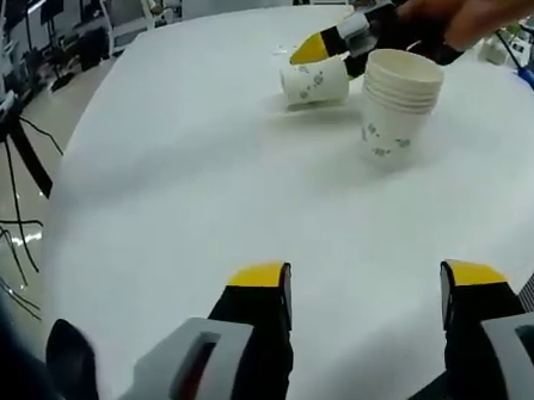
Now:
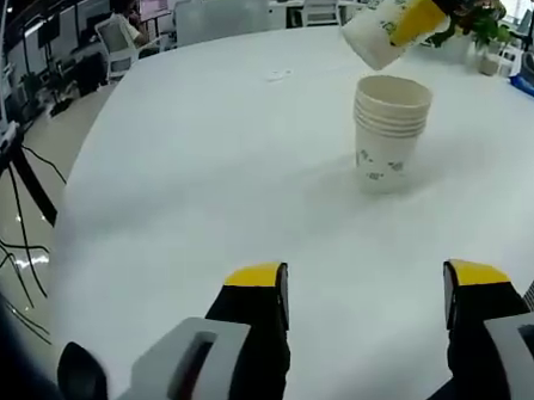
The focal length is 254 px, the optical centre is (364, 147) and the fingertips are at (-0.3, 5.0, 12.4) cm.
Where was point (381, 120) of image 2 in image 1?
[391, 93]
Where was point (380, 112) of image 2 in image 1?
[390, 85]
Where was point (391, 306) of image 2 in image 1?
[390, 287]
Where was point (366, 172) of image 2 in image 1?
[372, 147]
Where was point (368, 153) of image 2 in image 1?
[376, 127]
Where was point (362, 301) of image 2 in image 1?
[362, 282]
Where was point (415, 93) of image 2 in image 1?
[426, 69]
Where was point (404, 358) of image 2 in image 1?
[401, 344]
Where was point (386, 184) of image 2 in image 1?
[392, 160]
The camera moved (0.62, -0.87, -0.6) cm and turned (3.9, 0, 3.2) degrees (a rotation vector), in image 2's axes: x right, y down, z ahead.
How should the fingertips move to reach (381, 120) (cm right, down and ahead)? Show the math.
Match in image 1: (391, 93)
Lens distortion: small
With the camera's turn undone = (391, 93) rotated by (-3.9, 0, -3.2) degrees = (388, 109)
Shift in y = 109 − 120 = -11 px
Pixels from centre = 109 − 147 = -38 px
Depth = (focal length × move down − pixels from centre × move ahead) ÷ shift = (254 × (-0.87) − (-38) × (-0.6)) ÷ (-11) = (-220.98 − 22.8) ÷ (-11) = -243.78 ÷ (-11) = 22.2 cm
Right of the camera = (x − centre x) × depth ÷ focal length = (381 − 364) × 22.2 ÷ 254 = 1.5 cm
Down from the camera = (y − centre y) × depth ÷ focal length = (120 − 147) × 22.2 ÷ 254 = -2.4 cm
Offset = (right, down, depth) − fingertips = (1.5, -2.4, 22.2) − (-0.3, 5.0, 12.4) = (1.8, -7.4, 9.8) cm
Between the fingers? no
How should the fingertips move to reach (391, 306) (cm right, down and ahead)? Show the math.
Match in image 1: (390, 287)
Lens distortion: too large to triangulate
Estimated depth ≈ 17.5 cm
Right of the camera ≈ 2.2 cm
Down from the camera ≈ 12.9 cm
Offset = (right, down, depth) − fingertips = (2.2, 12.9, 17.5) − (-0.3, 5.0, 12.4) = (2.5, 7.9, 5.1) cm
Between the fingers? no
